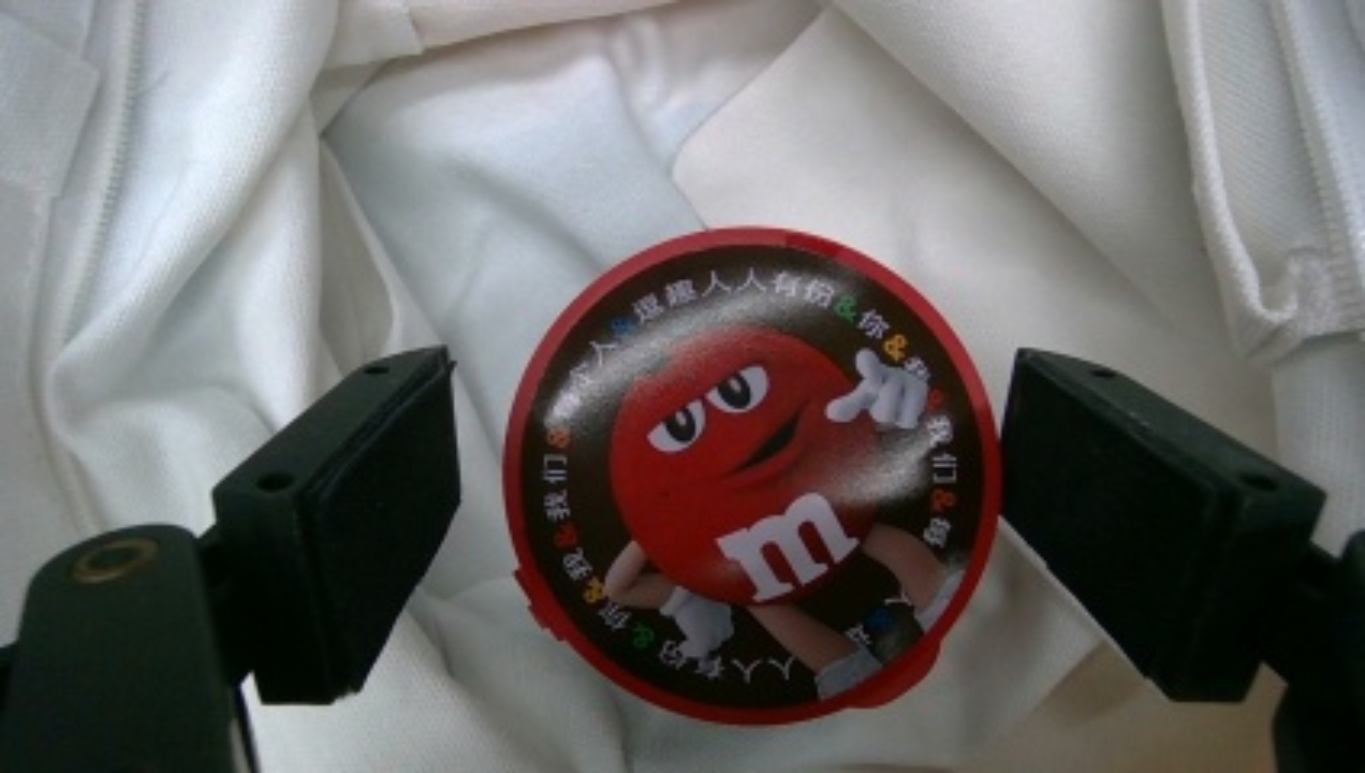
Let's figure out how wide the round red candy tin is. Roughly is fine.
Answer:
roughly 6 centimetres
